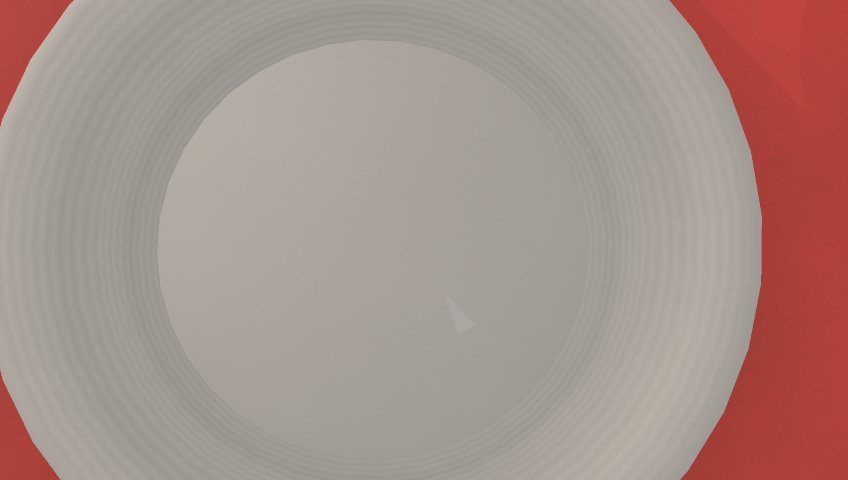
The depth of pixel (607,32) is 18.9 inches.
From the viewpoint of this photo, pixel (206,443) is 18.3 inches away.
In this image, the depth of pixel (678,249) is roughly 18.5 inches.
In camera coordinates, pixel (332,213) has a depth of 18.9 inches.
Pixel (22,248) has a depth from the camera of 18.4 inches.
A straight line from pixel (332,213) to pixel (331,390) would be 1.5 inches long.
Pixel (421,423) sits 18.5 inches from the camera.
